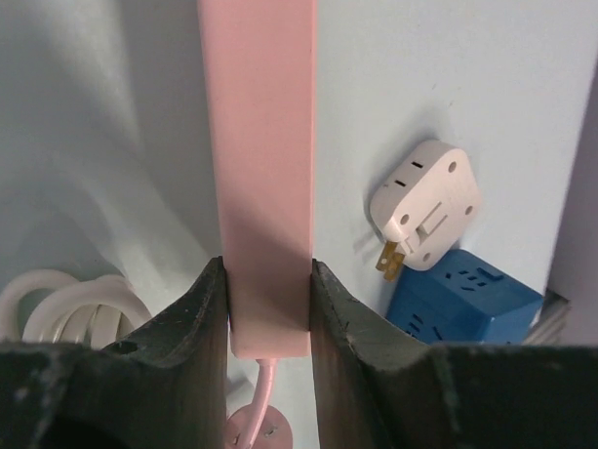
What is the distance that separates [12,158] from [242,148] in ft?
0.228

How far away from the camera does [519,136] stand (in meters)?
0.271

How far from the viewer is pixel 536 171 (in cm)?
30.4

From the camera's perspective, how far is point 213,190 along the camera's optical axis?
0.529 ft

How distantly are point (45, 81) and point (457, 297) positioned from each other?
213 millimetres

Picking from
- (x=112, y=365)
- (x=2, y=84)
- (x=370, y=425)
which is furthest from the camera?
(x=2, y=84)

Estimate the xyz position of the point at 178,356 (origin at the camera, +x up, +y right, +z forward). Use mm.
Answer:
(-22, -21, 70)

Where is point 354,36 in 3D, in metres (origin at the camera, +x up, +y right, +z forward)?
(0.075, 0.022, 0.167)

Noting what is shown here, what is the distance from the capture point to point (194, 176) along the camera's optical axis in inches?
6.07

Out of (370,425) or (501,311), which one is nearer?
(370,425)

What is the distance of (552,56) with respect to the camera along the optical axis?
9.91 inches

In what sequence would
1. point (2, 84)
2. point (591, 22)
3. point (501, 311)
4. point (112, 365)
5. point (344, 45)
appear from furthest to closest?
point (591, 22) → point (501, 311) → point (344, 45) → point (2, 84) → point (112, 365)

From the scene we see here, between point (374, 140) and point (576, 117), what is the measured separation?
19.0cm

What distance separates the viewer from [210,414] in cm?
10.0

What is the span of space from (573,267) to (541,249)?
109mm

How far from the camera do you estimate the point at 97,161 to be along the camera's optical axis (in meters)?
0.132

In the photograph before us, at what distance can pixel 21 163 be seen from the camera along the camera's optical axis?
0.119 metres

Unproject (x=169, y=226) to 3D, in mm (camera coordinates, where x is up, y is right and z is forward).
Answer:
(-1, -49, 157)

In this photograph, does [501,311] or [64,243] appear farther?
[501,311]

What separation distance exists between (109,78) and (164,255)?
0.068 m

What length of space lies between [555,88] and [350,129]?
0.164 metres

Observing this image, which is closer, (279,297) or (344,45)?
(279,297)

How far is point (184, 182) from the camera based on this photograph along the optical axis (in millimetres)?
153
